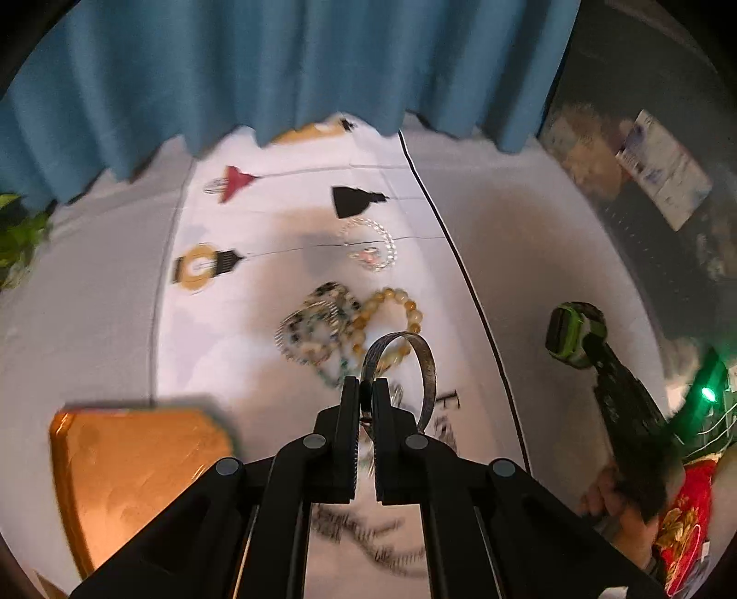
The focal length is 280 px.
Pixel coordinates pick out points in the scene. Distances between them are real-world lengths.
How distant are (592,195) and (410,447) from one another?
0.558 meters

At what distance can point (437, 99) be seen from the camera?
0.353 m

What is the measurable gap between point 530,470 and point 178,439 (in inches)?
12.13

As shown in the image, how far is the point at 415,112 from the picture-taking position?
410 mm

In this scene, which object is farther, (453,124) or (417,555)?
(453,124)

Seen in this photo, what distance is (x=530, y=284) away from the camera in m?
0.296

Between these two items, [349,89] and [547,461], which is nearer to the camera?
[547,461]

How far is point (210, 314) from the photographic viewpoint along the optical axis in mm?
236

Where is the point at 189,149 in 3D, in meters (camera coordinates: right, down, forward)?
(-0.258, -0.237, 0.301)

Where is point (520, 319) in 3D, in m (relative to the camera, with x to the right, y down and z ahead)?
(0.163, 0.007, 0.273)

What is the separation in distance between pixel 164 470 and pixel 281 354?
15.1cm

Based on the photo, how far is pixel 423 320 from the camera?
0.259m

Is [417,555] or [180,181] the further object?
[180,181]

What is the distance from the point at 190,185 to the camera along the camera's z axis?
309 millimetres

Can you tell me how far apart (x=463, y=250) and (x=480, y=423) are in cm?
18.5

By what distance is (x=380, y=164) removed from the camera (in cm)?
35.6

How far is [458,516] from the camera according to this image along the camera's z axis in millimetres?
43

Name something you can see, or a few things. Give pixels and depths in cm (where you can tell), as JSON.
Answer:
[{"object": "printed cloth", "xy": [258, 221], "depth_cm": 28.9}, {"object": "silver bangle", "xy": [406, 364]}, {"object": "clear crystal bracelet", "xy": [369, 244]}, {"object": "gold box", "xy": [134, 466]}]
